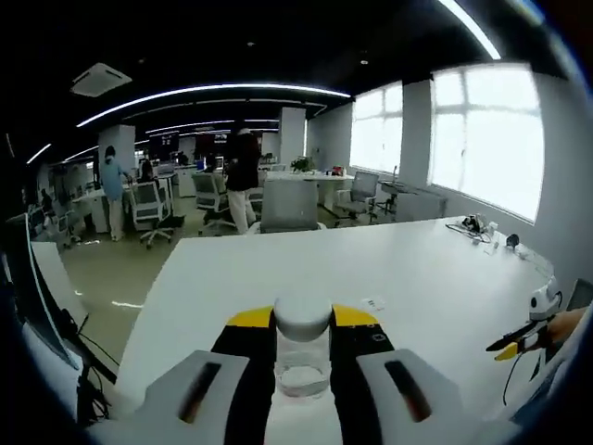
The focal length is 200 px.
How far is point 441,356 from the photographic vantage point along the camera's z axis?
0.978ft

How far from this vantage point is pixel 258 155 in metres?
2.25

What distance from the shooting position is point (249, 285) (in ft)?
1.94

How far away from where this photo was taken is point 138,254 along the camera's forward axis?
76.32 inches

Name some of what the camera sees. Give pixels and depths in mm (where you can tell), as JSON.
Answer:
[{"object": "clear plastic bottle", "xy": [301, 359]}, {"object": "white table", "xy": [417, 278], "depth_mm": 623}]

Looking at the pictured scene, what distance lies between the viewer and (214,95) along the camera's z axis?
3.94 meters

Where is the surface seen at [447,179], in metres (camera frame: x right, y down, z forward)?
(1.975, -0.566, 2.107)

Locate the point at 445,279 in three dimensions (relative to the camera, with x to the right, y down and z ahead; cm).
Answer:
(56.2, 23.2, 59.7)

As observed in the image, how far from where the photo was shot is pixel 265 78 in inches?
122.77

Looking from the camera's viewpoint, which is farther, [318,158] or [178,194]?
[318,158]

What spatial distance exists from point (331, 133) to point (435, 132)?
351.0cm

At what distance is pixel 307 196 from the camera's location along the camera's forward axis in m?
1.62

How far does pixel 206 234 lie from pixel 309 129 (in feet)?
16.75

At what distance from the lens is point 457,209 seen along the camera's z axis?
6.414ft

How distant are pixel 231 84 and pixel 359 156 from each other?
317.3 centimetres

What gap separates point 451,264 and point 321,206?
353.3 cm

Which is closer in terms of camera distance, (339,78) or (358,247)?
(358,247)

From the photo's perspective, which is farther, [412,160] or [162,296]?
[412,160]
